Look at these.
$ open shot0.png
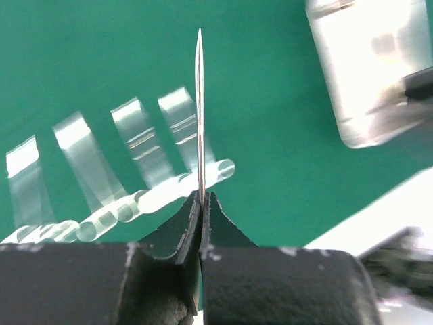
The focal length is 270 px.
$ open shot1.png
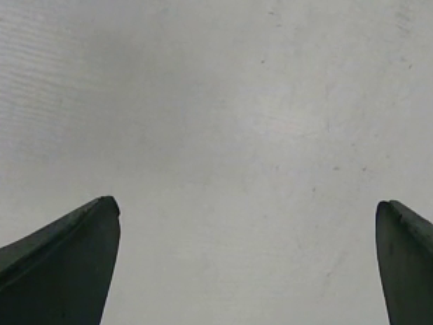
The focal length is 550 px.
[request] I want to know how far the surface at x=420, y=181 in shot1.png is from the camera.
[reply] 15.5 inches.
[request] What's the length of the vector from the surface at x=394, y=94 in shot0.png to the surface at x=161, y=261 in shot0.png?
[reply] 19.9 inches.
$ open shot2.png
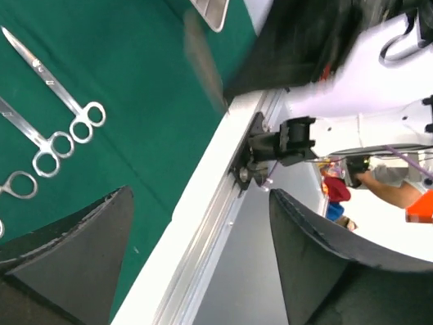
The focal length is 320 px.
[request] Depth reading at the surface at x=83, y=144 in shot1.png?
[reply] 10.8 inches.
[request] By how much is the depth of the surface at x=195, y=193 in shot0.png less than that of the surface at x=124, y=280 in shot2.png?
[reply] 10.3 inches.
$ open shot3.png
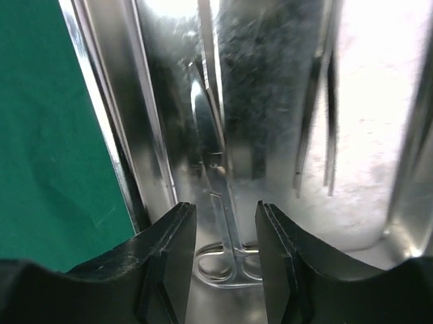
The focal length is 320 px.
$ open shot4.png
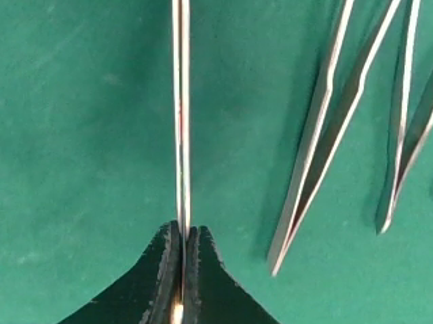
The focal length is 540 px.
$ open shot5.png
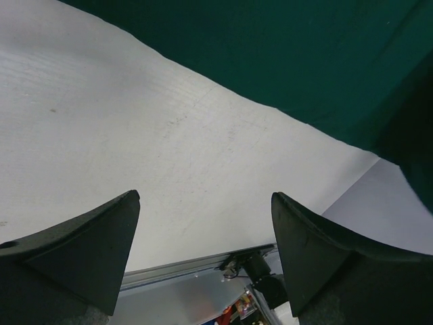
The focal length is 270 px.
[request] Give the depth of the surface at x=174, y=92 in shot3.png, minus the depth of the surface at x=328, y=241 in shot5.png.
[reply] 2.3 inches.
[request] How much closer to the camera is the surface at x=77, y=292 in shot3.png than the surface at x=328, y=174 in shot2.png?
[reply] 49.3 inches.
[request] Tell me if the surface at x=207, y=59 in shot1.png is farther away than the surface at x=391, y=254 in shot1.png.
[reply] Yes.
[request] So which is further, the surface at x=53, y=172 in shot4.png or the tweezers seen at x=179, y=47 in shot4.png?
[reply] The surface at x=53, y=172 in shot4.png.
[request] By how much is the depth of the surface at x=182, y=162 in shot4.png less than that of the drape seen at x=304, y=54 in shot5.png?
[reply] 3.8 inches.
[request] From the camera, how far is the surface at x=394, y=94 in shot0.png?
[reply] 16.8 inches.
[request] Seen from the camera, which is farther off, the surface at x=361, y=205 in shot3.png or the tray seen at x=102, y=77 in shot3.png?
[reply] The surface at x=361, y=205 in shot3.png.
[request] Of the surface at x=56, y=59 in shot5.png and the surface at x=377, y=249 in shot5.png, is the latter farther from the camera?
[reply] No.
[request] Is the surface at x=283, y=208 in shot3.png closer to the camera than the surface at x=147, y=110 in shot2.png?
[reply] Yes.
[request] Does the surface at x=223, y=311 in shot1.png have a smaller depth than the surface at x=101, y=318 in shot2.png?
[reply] No.
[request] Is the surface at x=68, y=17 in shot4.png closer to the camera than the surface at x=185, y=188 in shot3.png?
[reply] Yes.
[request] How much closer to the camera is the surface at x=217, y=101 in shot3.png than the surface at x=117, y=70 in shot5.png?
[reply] 2.3 inches.
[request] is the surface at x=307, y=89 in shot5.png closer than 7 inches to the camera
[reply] No.
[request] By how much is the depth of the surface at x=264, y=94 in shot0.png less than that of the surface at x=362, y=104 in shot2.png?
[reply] 19.4 inches.
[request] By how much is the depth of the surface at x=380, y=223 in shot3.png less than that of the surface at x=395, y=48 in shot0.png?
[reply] 9.4 inches.
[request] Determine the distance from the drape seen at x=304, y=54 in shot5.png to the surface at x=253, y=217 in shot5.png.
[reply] 14.5 inches.
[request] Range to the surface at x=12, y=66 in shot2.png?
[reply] 11.9 inches.
